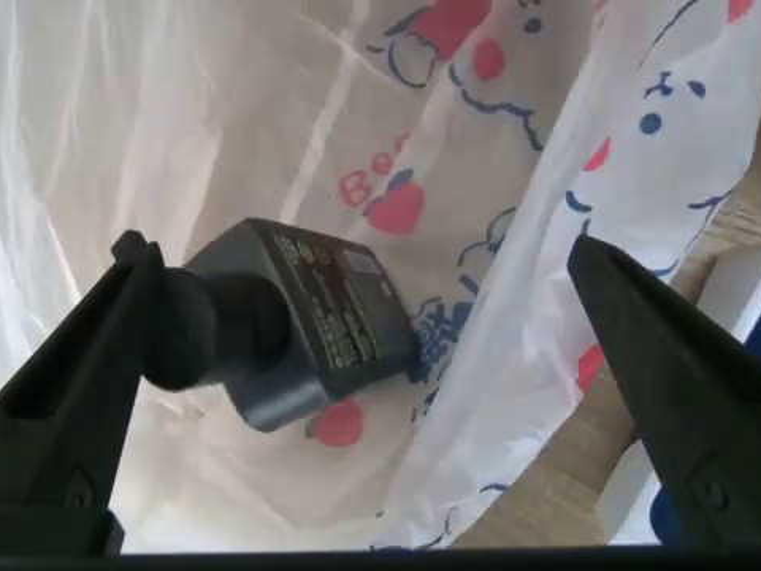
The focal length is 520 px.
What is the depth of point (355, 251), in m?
0.219
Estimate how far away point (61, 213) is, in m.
0.218
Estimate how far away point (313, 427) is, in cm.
24.1
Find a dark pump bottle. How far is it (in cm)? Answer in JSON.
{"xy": [290, 319], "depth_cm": 15.5}
